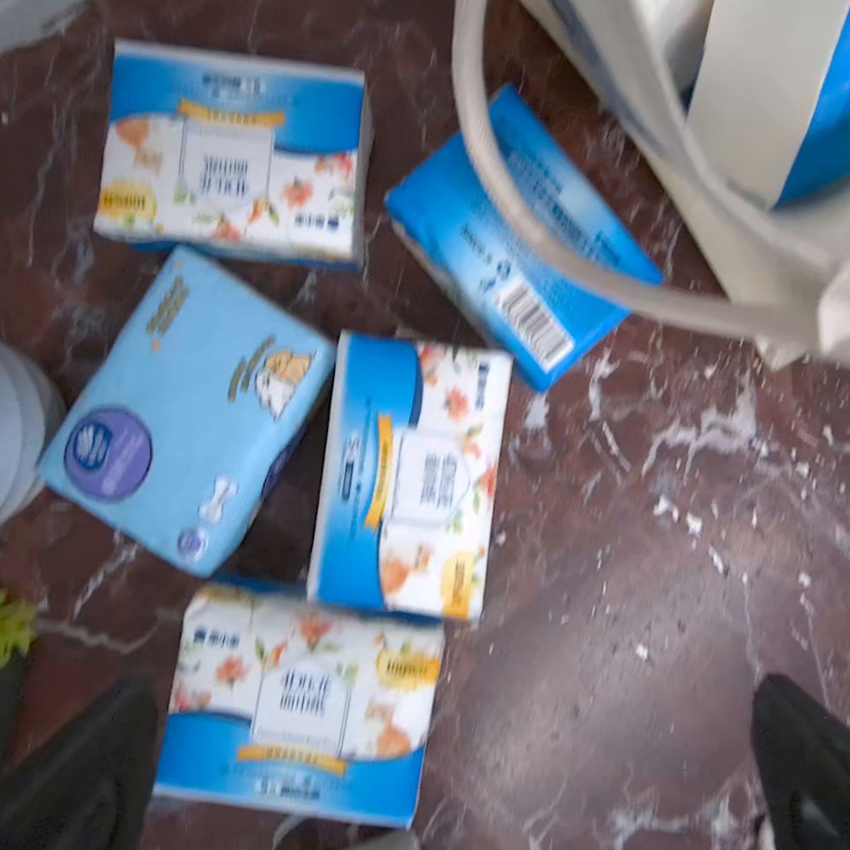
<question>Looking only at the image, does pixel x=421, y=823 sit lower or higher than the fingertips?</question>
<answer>Lower.</answer>
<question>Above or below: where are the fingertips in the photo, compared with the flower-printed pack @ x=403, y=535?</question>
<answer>Below.</answer>
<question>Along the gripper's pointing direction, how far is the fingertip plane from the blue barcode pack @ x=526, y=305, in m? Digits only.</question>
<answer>0.23</answer>
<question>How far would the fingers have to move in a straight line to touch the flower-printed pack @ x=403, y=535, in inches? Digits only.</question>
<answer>8</answer>
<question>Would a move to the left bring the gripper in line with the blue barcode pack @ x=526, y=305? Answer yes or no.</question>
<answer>No.</answer>
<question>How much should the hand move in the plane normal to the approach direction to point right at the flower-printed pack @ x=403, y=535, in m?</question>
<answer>left: 0.03 and down: 0.12</answer>
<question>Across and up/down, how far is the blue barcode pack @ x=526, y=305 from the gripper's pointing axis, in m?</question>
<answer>right: 0.03 and down: 0.02</answer>
